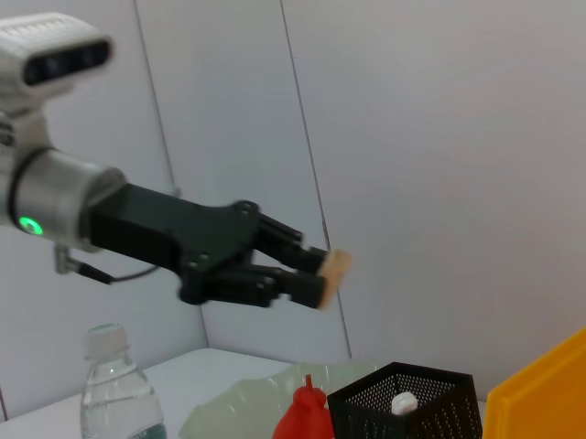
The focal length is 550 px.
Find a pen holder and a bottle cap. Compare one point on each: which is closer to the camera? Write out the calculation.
Pen holder: at (446, 413), depth ≈ 36.2 cm
Bottle cap: at (106, 340), depth ≈ 41.1 cm
Compare the depths: 36.2 < 41.1
Answer: pen holder
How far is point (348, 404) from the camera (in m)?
0.371
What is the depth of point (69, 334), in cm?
89.0
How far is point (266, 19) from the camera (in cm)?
72.6
